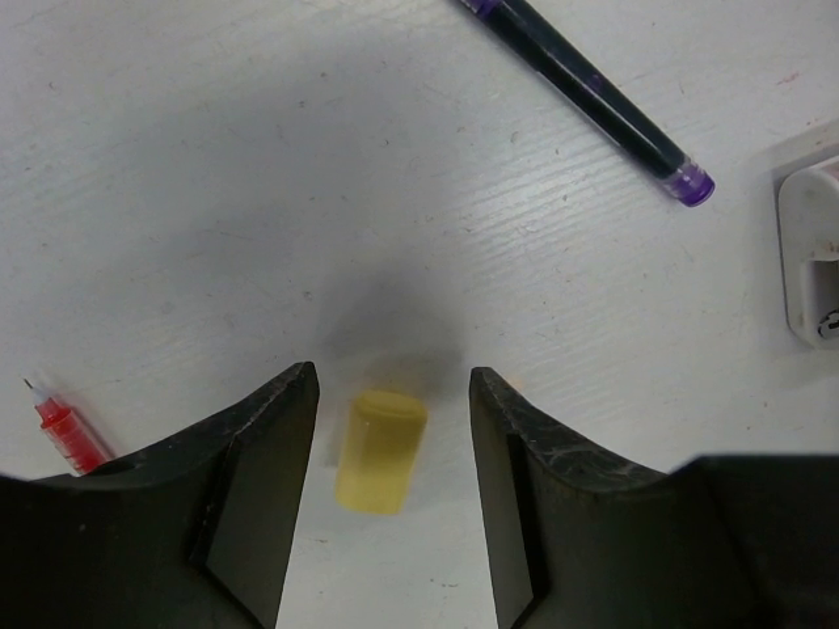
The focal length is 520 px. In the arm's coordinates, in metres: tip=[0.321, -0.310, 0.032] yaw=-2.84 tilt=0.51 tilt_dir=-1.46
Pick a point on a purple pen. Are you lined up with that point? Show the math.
Purple pen: pixel (514, 20)
Going straight down, the gripper lands at: (388, 357)
Offset right in the picture: about 0.029 m
Offset up in the picture: about 0.091 m
Picture right, in the arm's axes = (cos(yaw), sin(yaw)) = (cos(-2.84), sin(-2.84)) = (-0.955, -0.297)
Picture up, in the arm's axes = (-sin(yaw), cos(yaw)) = (0.297, -0.955)
Move = offset right * picture right + offset up * picture up = 0.029 * (-0.955, -0.297) + 0.091 * (0.297, -0.955) = (-0.001, -0.096) m
Goal = tip + move = (0.321, -0.310) + (-0.001, -0.096) = (0.320, -0.406) m
Length of the move = sqrt((-0.001)^2 + (-0.096)^2) = 0.096 m
Lined up (within 0.02 m)? 0.096 >= 0.02, so no
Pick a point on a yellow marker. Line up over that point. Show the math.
Yellow marker: pixel (383, 439)
Going straight down, the gripper lands at: (388, 357)
Offset right in the picture: about -0.003 m
Offset up in the picture: about -0.019 m
Picture right, in the arm's axes = (cos(yaw), sin(yaw)) = (cos(-2.84), sin(-2.84)) = (-0.955, -0.297)
Picture up, in the arm's axes = (-sin(yaw), cos(yaw)) = (0.297, -0.955)
Move = offset right * picture right + offset up * picture up = -0.003 * (-0.955, -0.297) + (-0.019) * (0.297, -0.955) = (-0.003, 0.019) m
Goal = tip + move = (0.321, -0.310) + (-0.003, 0.019) = (0.318, -0.291) m
Length of the move = sqrt((-0.003)^2 + 0.019^2) = 0.019 m
Lined up before the move (within 0.02 m)? 0.019 < 0.02, so yes
